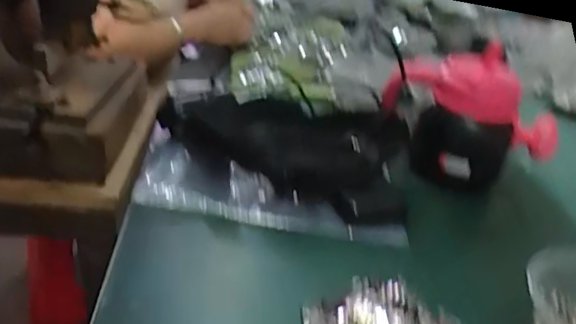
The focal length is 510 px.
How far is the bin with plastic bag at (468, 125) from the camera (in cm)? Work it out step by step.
Edge pixels: (417, 58), (483, 190)
True size ≈ 17.6 cm
Size in the image = √((483 - 417)² + (190 - 58)²) = 148 px
Depth = focal length × true size / size in the image = 510 × 17.6 / 148 = 60.6 cm
